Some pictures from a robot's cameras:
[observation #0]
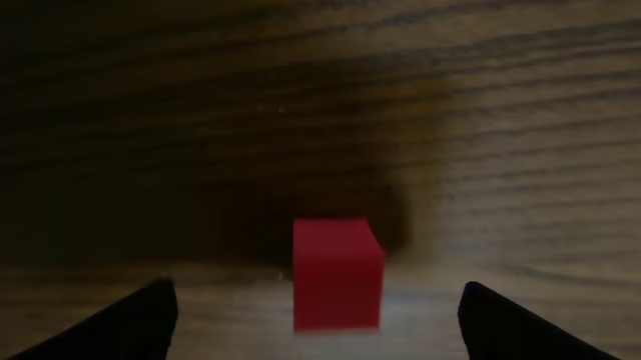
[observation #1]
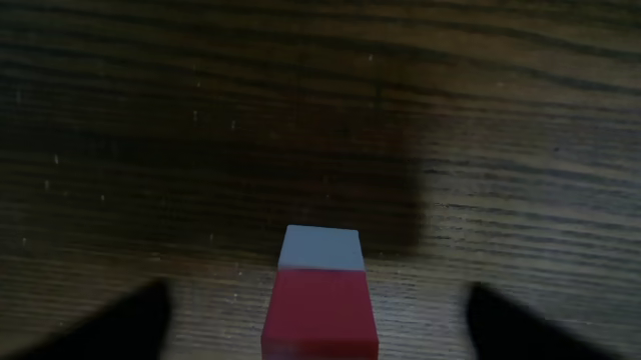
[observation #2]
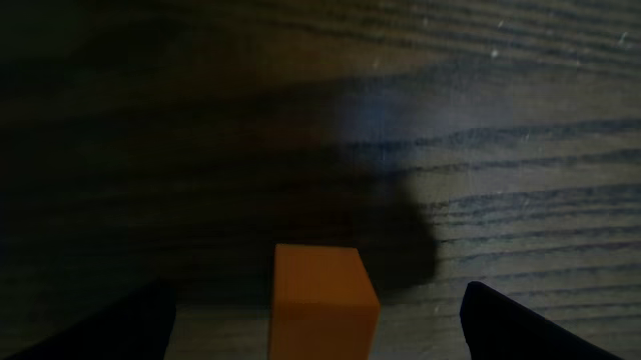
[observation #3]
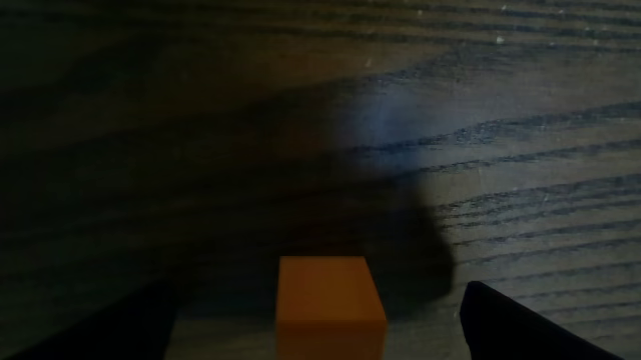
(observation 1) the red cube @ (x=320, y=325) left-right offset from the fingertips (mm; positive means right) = +2
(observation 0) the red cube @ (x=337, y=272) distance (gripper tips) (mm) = 13
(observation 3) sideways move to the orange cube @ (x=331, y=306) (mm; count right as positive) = +4
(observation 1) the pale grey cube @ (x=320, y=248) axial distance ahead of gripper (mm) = 13
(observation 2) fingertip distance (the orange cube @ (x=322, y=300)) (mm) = 20
